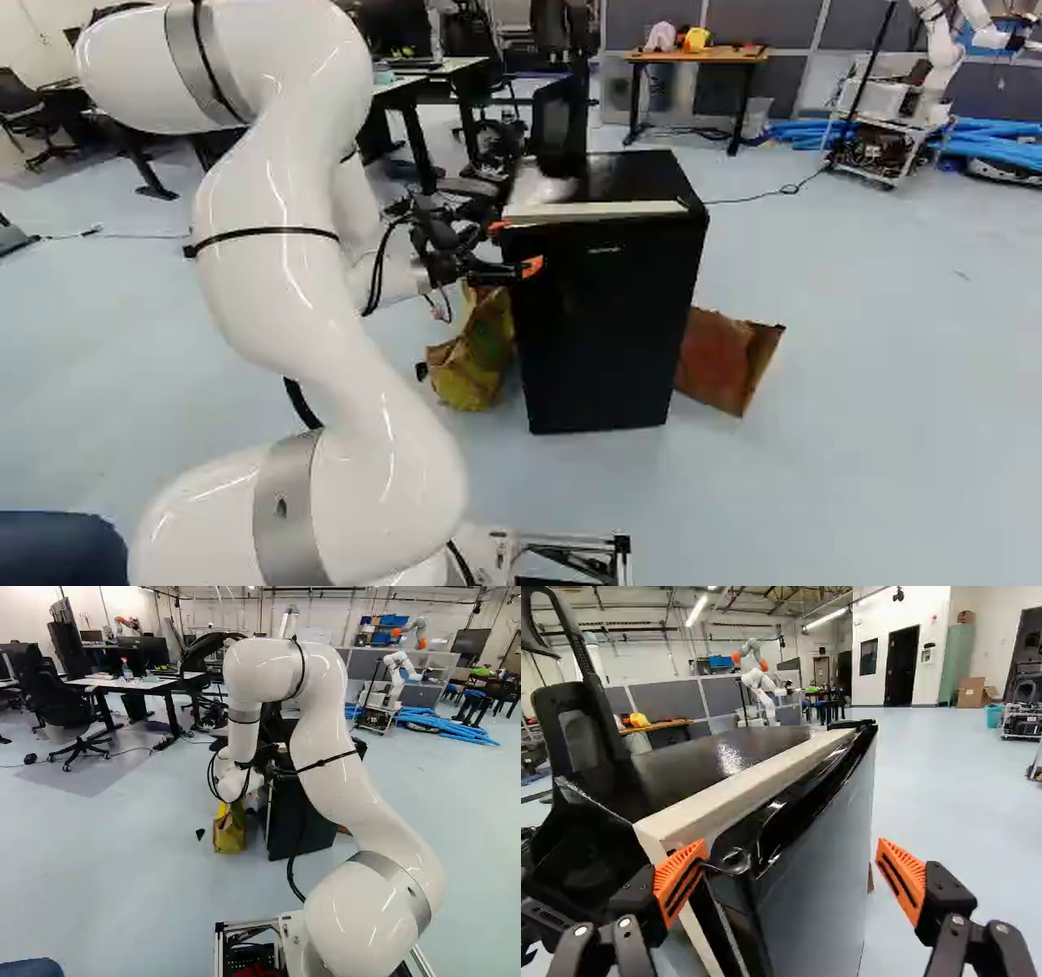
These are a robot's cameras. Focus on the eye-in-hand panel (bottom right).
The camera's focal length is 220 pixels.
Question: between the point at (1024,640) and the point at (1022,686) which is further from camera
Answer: the point at (1024,640)

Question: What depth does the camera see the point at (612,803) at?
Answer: 0.23 meters

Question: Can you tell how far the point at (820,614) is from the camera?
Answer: 7.29 meters

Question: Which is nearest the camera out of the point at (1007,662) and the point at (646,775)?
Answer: the point at (646,775)

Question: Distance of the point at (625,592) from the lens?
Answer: 5.38 meters

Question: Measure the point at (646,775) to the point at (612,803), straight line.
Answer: 0.09 meters

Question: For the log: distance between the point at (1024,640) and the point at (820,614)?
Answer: 5.48 meters

